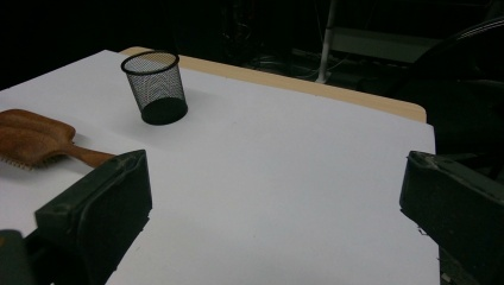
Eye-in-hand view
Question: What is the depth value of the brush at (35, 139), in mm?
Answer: 353 mm from the camera.

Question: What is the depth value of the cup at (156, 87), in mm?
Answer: 396 mm from the camera.

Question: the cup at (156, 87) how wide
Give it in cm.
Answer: It's about 7.5 cm across.

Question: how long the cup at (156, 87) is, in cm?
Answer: My estimate is 12.7 cm.

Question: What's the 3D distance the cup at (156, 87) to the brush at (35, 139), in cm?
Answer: I'd say 17.7 cm.

